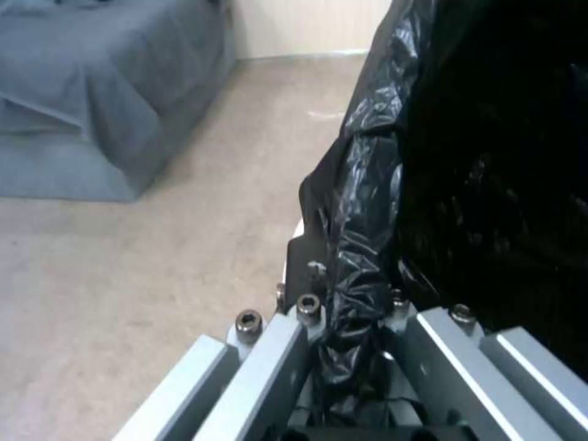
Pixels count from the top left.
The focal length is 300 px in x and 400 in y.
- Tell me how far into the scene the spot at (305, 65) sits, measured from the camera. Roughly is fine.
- 1192 mm
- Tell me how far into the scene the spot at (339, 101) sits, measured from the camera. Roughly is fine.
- 964 mm
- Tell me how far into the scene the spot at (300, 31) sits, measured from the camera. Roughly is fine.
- 1212 mm
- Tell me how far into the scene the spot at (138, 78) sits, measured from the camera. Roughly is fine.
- 693 mm
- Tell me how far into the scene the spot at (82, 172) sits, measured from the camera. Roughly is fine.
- 764 mm
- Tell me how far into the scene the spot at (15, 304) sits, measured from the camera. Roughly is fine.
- 622 mm
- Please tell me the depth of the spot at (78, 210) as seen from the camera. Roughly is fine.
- 807 mm
